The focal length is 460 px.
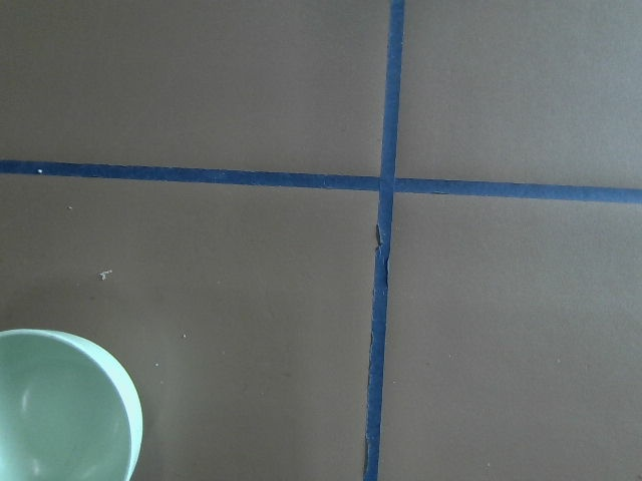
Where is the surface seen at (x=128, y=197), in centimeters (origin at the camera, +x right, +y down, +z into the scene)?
(-13.9, -3.0, 33.4)

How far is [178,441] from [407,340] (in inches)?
7.07

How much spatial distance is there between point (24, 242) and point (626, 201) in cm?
42.8

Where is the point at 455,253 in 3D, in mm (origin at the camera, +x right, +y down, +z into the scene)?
(93, 10, 324)

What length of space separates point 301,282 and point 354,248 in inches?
1.76

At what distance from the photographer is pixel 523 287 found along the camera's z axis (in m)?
0.322

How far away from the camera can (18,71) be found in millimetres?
338

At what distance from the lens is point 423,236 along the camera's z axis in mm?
325

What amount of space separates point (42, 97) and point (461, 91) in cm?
30.1

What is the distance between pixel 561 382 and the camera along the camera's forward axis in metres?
0.320

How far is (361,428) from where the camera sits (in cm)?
32.7

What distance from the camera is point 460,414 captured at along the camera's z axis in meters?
0.323

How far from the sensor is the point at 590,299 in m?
0.320

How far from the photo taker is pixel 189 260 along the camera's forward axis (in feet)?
1.090

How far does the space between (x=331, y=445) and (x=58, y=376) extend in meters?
0.198

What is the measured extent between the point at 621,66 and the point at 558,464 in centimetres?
27.9

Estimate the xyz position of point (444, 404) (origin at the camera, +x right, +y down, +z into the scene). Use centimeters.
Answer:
(8.6, 11.6, 32.4)

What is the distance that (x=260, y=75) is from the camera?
33.0 cm
